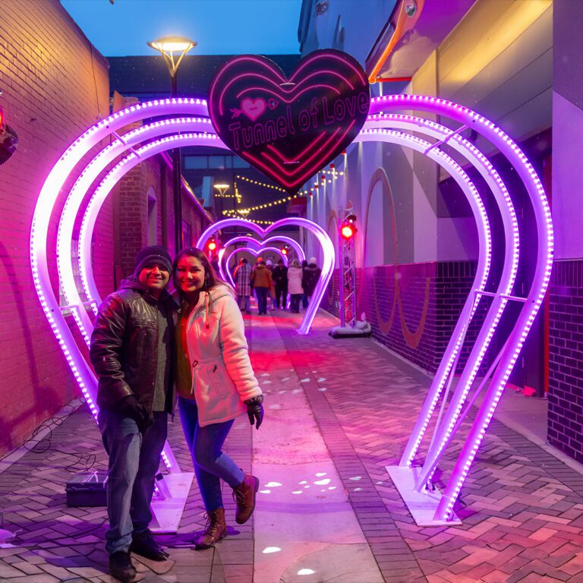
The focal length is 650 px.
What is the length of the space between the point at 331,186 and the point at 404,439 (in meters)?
19.6

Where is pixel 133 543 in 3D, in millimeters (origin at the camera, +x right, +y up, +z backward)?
(-901, -1436, -3709)

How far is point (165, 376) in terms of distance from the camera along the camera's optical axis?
3697 mm

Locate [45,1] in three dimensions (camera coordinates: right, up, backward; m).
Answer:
(-2.66, 3.13, -7.04)

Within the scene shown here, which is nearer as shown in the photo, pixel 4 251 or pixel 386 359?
pixel 4 251

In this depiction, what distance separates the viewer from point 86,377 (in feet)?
13.5

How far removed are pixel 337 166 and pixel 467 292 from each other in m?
14.1

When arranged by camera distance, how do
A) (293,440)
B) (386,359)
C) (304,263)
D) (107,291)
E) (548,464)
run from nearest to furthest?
(548,464), (293,440), (107,291), (386,359), (304,263)

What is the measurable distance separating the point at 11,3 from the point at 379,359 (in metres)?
7.79

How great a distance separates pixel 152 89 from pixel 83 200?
150ft

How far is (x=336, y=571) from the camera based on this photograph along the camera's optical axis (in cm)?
357

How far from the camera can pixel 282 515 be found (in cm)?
443

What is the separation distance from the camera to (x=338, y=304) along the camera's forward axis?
20797 millimetres

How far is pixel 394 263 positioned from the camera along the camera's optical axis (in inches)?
487

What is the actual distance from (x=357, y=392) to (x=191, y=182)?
4766 cm

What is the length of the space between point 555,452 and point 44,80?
6257 millimetres

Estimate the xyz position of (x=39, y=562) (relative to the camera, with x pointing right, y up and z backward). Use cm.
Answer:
(-141, -152, -364)

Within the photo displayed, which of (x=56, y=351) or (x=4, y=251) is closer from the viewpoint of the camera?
(x=4, y=251)

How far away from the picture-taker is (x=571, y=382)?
5328mm

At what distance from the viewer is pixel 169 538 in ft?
13.2

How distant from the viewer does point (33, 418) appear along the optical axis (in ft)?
21.0

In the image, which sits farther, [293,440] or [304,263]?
[304,263]

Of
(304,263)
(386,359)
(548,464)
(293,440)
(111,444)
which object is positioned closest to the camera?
(111,444)
